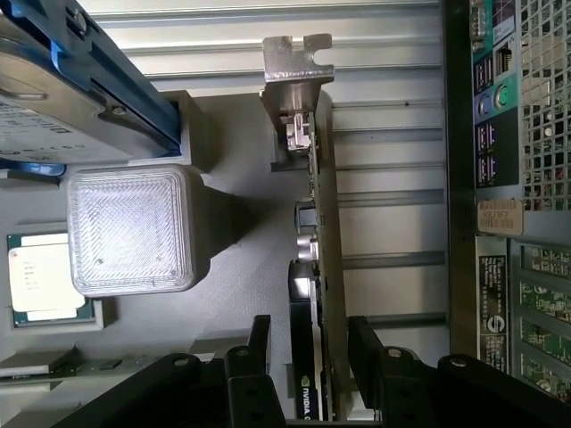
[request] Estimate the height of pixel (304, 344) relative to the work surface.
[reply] ~75mm
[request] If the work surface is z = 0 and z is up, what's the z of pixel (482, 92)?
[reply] ~32mm
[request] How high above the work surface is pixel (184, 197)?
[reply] ~139mm
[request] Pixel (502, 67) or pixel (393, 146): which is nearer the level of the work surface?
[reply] pixel (393, 146)
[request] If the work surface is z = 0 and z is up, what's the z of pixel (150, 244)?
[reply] ~140mm
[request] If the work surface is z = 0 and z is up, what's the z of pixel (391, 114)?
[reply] ~0mm
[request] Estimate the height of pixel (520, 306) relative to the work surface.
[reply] ~30mm
